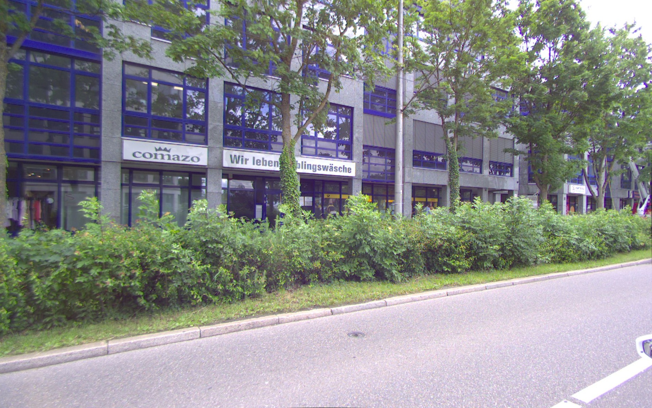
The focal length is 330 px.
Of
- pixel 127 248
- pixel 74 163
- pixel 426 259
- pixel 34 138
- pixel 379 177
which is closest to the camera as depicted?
pixel 127 248

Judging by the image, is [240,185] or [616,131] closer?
[240,185]

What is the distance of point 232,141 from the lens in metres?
14.8

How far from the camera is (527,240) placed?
8916mm

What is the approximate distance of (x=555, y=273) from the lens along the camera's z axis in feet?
27.8

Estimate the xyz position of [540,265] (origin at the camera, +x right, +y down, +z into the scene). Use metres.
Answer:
(5.65, 1.50, 8.93)

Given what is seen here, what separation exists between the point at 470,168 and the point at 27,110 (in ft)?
77.3

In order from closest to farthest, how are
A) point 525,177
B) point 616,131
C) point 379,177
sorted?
point 379,177 → point 616,131 → point 525,177

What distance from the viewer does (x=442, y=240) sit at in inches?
295

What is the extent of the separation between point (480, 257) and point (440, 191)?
14782mm

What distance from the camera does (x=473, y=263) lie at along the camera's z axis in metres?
8.12

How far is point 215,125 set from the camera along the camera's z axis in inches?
565

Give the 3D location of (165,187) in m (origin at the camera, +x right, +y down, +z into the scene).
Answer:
(-7.84, -0.89, 16.11)

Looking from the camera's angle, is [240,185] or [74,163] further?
[240,185]

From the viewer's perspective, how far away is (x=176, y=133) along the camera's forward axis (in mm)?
13653

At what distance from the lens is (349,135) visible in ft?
59.3

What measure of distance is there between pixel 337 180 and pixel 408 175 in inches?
169

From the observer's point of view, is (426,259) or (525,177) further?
(525,177)

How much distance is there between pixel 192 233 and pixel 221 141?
10.4 meters

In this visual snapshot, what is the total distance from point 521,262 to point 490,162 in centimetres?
1720

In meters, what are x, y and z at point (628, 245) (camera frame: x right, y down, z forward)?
(11.82, 1.47, 13.19)

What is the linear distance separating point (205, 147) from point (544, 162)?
1815cm

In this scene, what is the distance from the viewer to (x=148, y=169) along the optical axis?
15.8 metres
